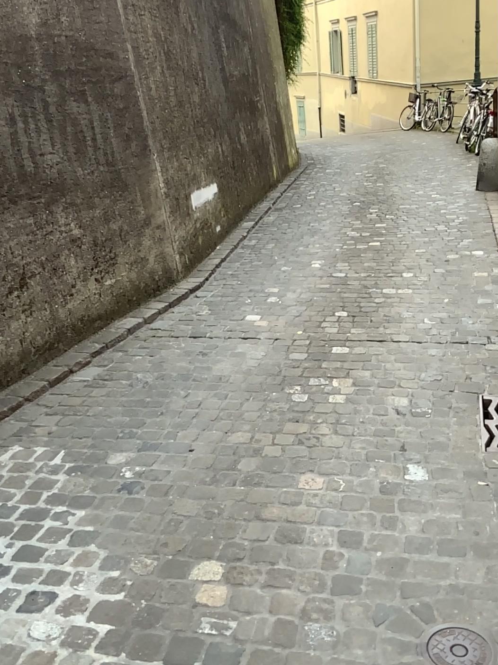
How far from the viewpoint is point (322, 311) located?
4.53 m

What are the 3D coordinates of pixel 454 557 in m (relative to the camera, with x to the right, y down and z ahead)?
(0.61, 0.67, 2.28)

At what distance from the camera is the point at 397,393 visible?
3.40 metres

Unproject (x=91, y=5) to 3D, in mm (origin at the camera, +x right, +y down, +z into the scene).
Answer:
(-946, -1964, 4475)

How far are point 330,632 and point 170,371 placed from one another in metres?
1.99

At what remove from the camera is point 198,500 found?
8.80 feet

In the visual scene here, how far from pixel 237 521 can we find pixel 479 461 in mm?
934

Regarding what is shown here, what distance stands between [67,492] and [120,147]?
260 centimetres

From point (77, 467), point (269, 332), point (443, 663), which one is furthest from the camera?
point (269, 332)

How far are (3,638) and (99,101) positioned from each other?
10.7ft

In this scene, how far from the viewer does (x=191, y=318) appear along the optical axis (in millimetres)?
4605

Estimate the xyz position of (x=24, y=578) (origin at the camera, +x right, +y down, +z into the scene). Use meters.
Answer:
(-0.67, 0.73, 2.34)

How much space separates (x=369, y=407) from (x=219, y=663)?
1.54 metres

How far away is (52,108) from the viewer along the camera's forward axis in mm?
4066

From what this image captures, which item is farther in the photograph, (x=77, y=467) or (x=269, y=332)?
(x=269, y=332)

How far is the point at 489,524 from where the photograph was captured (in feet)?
7.92

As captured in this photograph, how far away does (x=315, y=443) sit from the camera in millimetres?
3018

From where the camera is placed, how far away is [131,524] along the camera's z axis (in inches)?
101

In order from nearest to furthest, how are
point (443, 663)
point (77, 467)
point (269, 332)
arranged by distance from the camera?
point (443, 663) → point (77, 467) → point (269, 332)

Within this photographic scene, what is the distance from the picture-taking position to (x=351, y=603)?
2134mm

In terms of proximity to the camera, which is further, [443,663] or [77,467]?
[77,467]

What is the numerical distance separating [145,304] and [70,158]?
1109 mm
